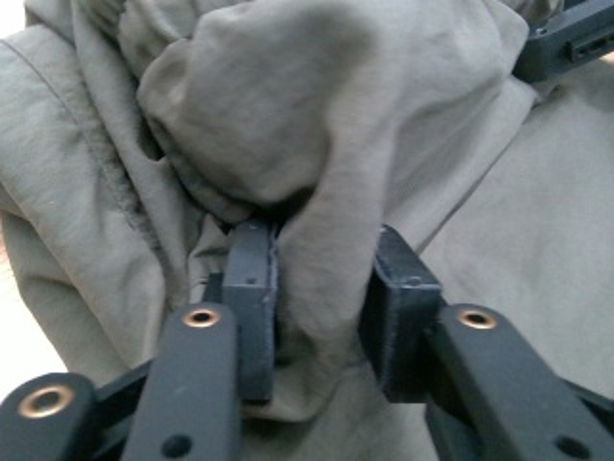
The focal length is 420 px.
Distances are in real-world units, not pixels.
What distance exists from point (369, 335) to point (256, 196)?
0.037 meters

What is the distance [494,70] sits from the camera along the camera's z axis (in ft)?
0.326

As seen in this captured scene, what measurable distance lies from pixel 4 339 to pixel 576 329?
6.52 inches

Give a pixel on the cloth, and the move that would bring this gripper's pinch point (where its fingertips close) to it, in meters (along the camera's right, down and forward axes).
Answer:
(321,145), offset (0.002, -0.025, -0.030)

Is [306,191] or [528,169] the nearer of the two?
[306,191]

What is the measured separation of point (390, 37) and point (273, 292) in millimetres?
51

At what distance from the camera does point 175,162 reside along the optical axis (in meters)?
0.095

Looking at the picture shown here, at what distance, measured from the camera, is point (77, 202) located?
0.087 m

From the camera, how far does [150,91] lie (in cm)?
8.7

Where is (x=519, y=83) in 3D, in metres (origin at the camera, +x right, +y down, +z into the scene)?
(0.086, -0.060, 0.176)

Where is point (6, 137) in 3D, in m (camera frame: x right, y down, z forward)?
(-0.063, -0.019, 0.082)

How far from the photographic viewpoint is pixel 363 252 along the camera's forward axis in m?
0.079

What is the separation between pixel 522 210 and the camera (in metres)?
0.162

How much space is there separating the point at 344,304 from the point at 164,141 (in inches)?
2.13

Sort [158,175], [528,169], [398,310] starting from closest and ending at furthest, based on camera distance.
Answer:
1. [398,310]
2. [158,175]
3. [528,169]

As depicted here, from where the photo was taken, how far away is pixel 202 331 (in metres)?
0.065

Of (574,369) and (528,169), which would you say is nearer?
(574,369)

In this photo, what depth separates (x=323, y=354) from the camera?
8.3 cm
